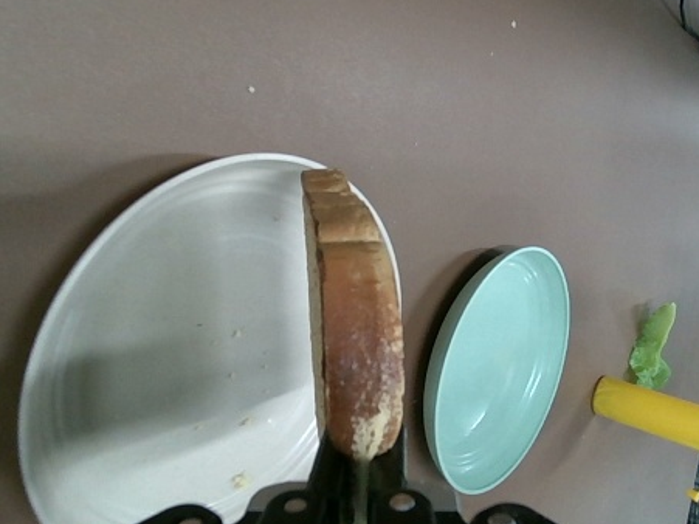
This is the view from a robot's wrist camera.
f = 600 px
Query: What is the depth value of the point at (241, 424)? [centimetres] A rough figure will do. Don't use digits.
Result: thirty-two centimetres
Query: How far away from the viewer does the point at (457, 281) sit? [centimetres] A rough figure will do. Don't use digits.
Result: forty-five centimetres
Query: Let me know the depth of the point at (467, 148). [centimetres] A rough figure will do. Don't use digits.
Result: forty-three centimetres
